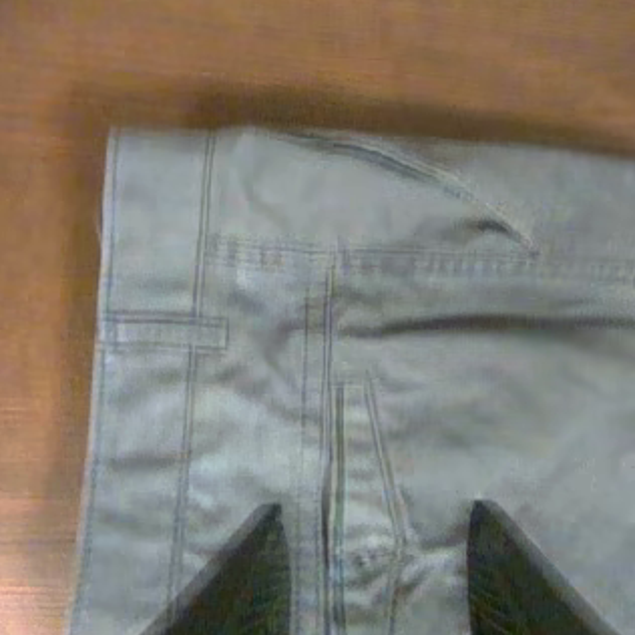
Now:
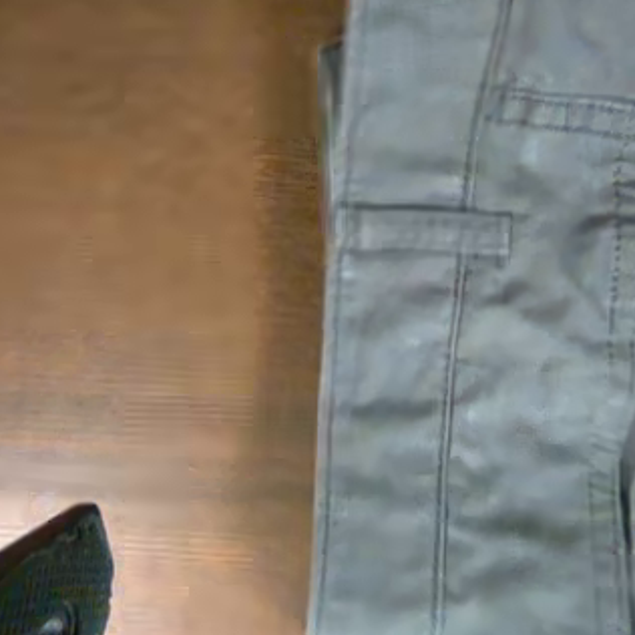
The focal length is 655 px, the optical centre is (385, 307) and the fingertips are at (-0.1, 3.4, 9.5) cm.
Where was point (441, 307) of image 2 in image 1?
[178, 384]
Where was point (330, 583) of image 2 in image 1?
[84, 596]
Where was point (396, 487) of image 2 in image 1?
[142, 522]
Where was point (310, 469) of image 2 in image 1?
[76, 508]
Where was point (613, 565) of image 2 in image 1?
[315, 583]
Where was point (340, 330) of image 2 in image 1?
[104, 401]
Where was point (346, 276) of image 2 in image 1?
[108, 361]
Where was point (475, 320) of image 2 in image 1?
[204, 393]
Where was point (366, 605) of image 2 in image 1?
[113, 619]
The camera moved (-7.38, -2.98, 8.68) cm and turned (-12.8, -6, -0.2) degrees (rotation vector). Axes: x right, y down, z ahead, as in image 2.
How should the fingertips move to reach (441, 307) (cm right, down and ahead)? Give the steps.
In image 1: (178, 384)
Lens distortion: small
With the camera's turn undone = (178, 384) rotated by (12.8, 6, 0.2) degrees = (252, 236)
Parallax in x = 252 − 441 = -189 px
Pixels from centre = 252 − 385 = -133 px
Depth = (focal length × move right − pixels from centre × move ahead) ÷ parallax = (655 × (-7.38) − (-133) × 8.68) ÷ (-189) = (-4833.9 − (-1154.44)) ÷ (-189) = -3679.46 ÷ (-189) = 19.5 cm
Right of the camera = (x − centre x) × depth ÷ focal length = (441 − 385) × 19.5 ÷ 655 = 1.7 cm
Down from the camera = (y − centre y) × depth ÷ focal length = (307 − 307) × 19.5 ÷ 655 = 0.0 cm
Offset = (right, down, depth) − fingertips = (1.7, 0.0, 19.5) − (-0.1, 3.4, 9.5) = (1.8, -3.4, 10.0) cm
Between the fingers? no
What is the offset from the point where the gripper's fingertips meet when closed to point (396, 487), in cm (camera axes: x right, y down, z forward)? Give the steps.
In image 1: (142, 522)
Lens distortion: small
With the camera's turn undone = (142, 522) rotated by (12.8, 6, 0.2) degrees = (226, 364)
Parallax in x = 226 − 396 = -170 px
Pixels from centre = 226 − 385 = -159 px
Depth = (focal length × move right − pixels from centre × move ahead) ÷ parallax = (655 × (-7.38) − (-159) × 8.68) ÷ (-170) = (-4833.9 − (-1380.12)) ÷ (-170) = -3453.78 ÷ (-170) = 20.3 cm
Right of the camera = (x − centre x) × depth ÷ focal length = (396 − 385) × 20.3 ÷ 655 = 0.3 cm
Down from the camera = (y − centre y) × depth ÷ focal length = (487 − 307) × 20.3 ÷ 655 = 5.6 cm
Offset = (right, down, depth) − fingertips = (0.3, 5.6, 20.3) − (-0.1, 3.4, 9.5) = (0.4, 2.2, 10.8) cm
Between the fingers? no
